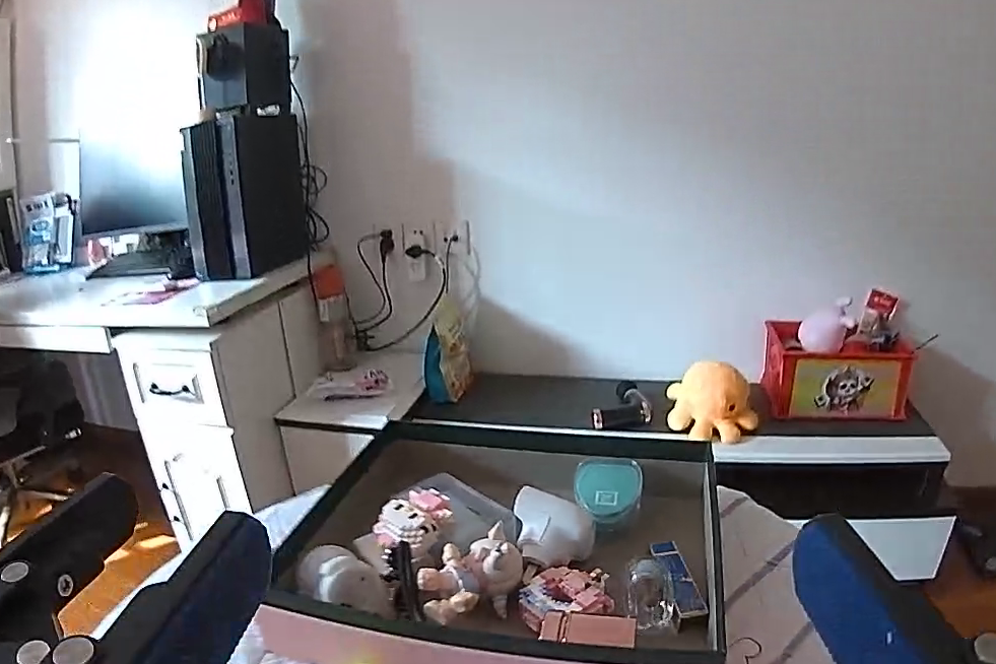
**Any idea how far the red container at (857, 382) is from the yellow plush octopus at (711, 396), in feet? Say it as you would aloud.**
one foot

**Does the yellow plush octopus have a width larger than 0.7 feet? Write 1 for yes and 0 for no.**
0

